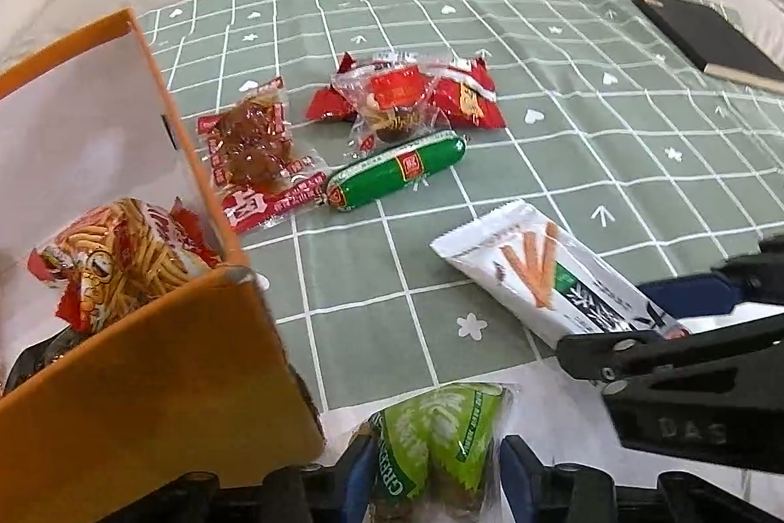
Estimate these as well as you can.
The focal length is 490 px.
> A sideways reach starts at the dried-meat pack and ends at the green snack packet near (441,436). Which image direction is that, left or right?
Right
> To put the dried-meat pack dead centre, is aiming the camera a bit more to the right the correct fix?
No
> A helper must lay a rope straight from the camera to one object. Which requires the longest rope, the black notebook or the green snack packet near (441,436)?
The black notebook
> If x increases rightward in the image, is the image x of the black notebook minus the image x of the green sausage positive or negative?
Positive
> Suppose you list the objects from nearest to farthest relative to the camera. Is the black notebook listed earlier than the green snack packet near (441,436)?
No
> Sorting detections by x ascending, would the black notebook come before or after an object sitting exactly at the image centre?
After
